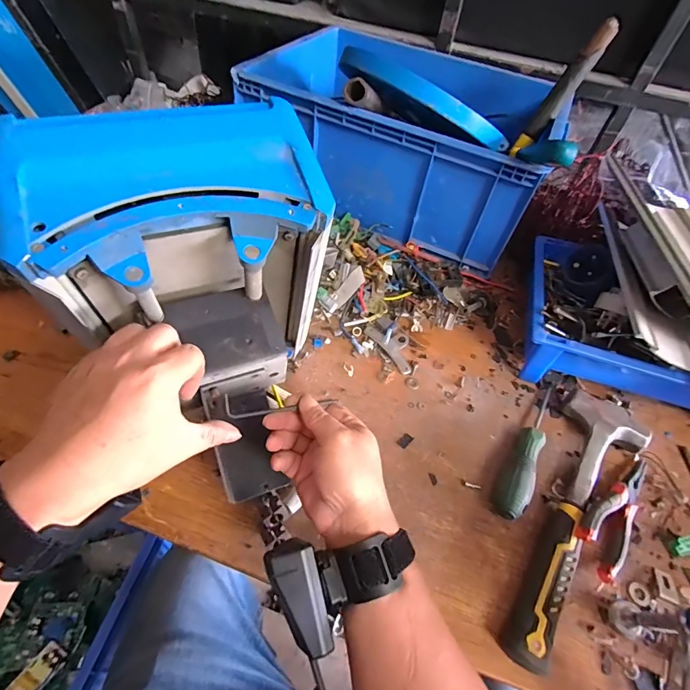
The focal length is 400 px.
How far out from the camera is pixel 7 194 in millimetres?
254

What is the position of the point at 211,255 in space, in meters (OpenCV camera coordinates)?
(-0.110, -0.073, 0.329)

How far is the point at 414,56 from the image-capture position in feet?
2.440

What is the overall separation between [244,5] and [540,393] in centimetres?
97.2

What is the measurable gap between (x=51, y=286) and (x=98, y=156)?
101 mm

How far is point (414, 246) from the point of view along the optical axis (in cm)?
63.4

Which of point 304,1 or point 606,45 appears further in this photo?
point 304,1

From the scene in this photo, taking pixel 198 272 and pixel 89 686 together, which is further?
pixel 89 686

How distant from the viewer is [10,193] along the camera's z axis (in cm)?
25.5

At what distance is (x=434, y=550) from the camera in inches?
15.63

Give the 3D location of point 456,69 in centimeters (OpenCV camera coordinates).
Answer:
(20.3, -49.9, 72.4)

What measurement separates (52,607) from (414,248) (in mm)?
912

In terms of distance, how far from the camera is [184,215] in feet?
0.918

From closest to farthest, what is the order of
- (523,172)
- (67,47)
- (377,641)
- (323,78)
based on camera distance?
(377,641)
(523,172)
(323,78)
(67,47)

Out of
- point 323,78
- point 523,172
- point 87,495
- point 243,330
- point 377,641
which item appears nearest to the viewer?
point 87,495

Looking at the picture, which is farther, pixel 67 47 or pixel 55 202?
pixel 67 47

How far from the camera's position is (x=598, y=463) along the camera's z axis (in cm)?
44.8

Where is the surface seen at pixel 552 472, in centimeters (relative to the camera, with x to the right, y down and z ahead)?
(23.7, 14.6, 45.7)

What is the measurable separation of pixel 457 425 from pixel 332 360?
17.5 centimetres

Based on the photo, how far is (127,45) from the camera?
0.938 metres

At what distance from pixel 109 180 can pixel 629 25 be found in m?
0.877

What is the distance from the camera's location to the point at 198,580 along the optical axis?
526 millimetres

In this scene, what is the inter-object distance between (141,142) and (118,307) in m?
0.130
